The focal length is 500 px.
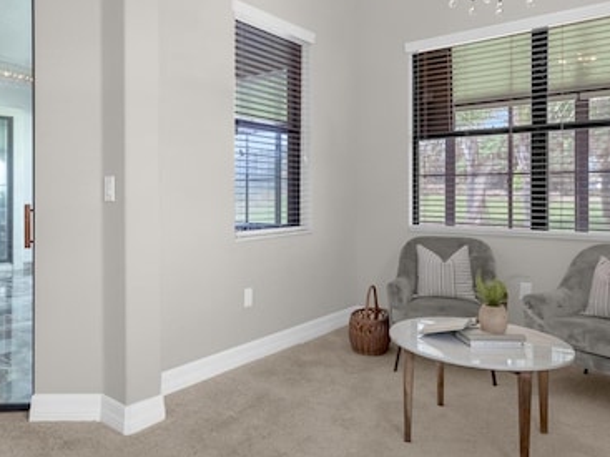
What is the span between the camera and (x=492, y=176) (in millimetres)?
4168

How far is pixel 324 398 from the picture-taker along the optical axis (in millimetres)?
2989

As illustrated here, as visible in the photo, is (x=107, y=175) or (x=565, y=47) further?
(x=565, y=47)

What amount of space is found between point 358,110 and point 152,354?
118 inches

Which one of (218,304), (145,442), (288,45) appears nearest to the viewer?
(145,442)

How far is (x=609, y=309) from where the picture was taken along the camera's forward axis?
3.30 metres

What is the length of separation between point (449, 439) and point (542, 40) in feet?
9.71

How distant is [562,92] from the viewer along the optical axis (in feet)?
12.6

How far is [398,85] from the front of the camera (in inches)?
175

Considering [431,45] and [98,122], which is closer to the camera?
[98,122]

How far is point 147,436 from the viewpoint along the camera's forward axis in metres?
2.41

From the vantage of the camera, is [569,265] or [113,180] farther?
[569,265]

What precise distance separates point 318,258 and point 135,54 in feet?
7.84

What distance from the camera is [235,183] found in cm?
343

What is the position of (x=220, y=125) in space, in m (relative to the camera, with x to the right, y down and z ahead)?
(-0.58, -0.69, 3.25)

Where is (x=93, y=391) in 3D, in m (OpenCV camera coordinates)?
(-1.13, 0.87, 2.56)

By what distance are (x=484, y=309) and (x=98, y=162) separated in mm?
2096

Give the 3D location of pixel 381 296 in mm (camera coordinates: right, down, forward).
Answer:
(660, 608, 4685)

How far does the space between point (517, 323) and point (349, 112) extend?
2.20m

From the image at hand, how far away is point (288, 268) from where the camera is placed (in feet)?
12.9

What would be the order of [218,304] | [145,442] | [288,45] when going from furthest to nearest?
1. [288,45]
2. [218,304]
3. [145,442]

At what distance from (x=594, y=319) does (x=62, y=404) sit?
306 cm

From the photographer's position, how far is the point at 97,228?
253cm
